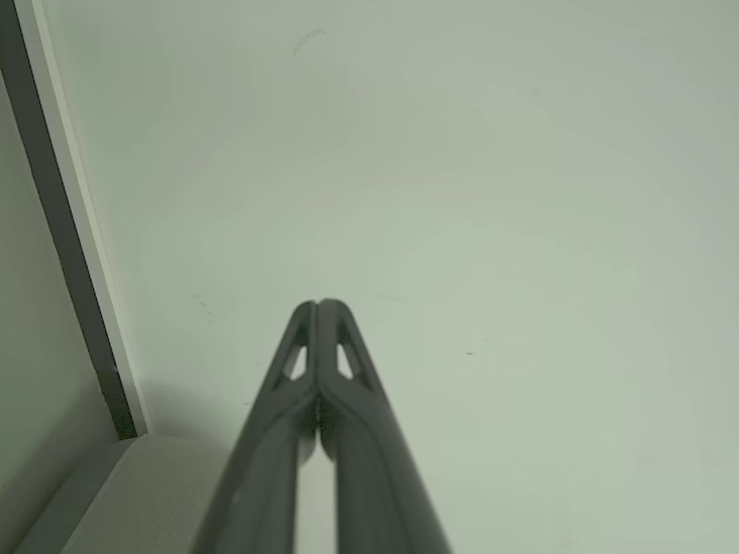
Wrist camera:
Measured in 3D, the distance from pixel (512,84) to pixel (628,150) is 4 inches.
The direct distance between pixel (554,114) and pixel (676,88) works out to 3 inches.
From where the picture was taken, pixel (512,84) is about 14 inches away.
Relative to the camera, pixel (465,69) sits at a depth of 14 inches.
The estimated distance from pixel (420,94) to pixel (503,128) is 3 inches.
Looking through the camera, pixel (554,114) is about 15 inches away.
